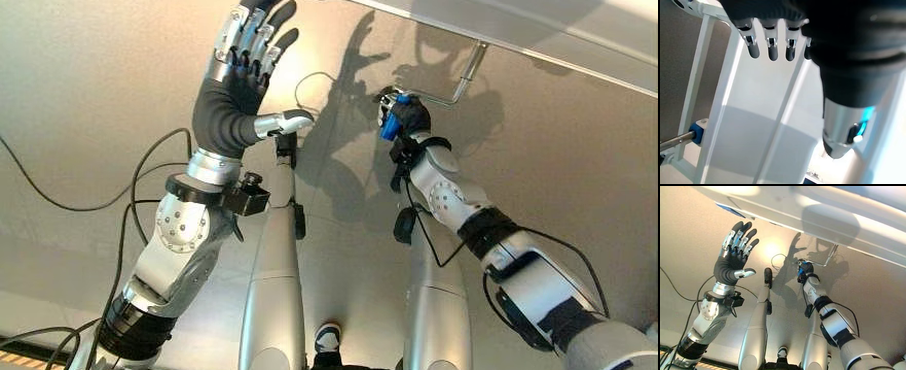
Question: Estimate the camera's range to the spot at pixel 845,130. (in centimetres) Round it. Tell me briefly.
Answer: 7 cm.

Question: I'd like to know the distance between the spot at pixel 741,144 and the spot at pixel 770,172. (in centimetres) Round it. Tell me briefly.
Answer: roughly 8 cm

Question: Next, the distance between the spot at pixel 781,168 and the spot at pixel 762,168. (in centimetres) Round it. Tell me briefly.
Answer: Roughly 4 cm.

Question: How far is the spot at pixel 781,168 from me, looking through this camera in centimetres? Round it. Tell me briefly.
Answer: Maybe 22 cm.

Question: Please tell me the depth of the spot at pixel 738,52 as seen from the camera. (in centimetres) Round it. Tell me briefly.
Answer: 23 cm from the camera.

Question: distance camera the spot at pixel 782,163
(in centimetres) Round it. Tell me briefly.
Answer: 22 cm or so.

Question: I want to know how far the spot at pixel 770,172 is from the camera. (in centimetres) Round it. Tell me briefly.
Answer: It's about 23 cm away.

